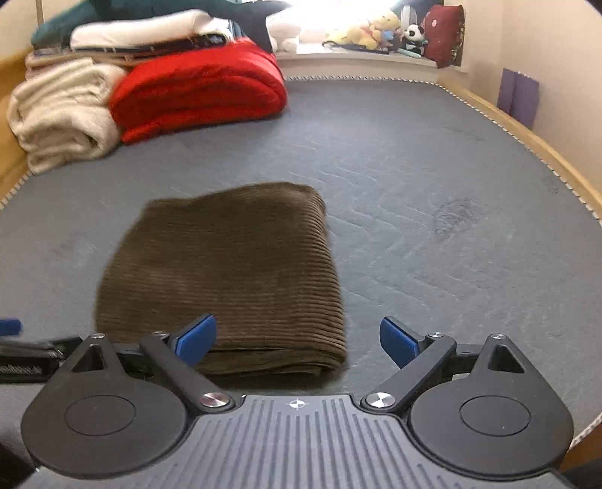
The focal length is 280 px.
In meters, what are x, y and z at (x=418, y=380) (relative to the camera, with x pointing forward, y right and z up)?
(0.067, 0.031, -0.033)

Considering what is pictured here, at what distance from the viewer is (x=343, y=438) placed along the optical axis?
0.047m

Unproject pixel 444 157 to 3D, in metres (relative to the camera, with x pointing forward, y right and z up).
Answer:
(0.622, 0.357, 0.259)

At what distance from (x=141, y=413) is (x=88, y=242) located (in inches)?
22.99

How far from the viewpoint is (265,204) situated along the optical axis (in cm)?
38.5

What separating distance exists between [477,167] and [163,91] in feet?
3.075

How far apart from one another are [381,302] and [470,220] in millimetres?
265

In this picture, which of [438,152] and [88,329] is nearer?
[88,329]

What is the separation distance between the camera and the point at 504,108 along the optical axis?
3.054 ft

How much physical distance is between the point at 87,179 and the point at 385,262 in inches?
34.66

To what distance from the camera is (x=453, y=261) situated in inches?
15.18

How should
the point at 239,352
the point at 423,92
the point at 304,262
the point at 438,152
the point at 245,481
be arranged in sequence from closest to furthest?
the point at 245,481
the point at 239,352
the point at 304,262
the point at 438,152
the point at 423,92

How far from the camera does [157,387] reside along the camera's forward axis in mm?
59

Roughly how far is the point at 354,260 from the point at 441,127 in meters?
0.693

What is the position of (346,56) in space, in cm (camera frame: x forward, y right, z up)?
(111.2, 20.4, 99.5)

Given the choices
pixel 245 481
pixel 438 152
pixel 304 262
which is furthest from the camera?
pixel 438 152

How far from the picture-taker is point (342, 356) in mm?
270

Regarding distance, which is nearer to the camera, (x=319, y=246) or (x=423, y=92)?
(x=319, y=246)

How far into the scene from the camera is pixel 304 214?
0.375m

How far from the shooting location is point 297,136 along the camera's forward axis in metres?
0.712

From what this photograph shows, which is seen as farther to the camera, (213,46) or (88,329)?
(213,46)

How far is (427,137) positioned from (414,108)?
288 mm

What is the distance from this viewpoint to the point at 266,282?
0.323 m
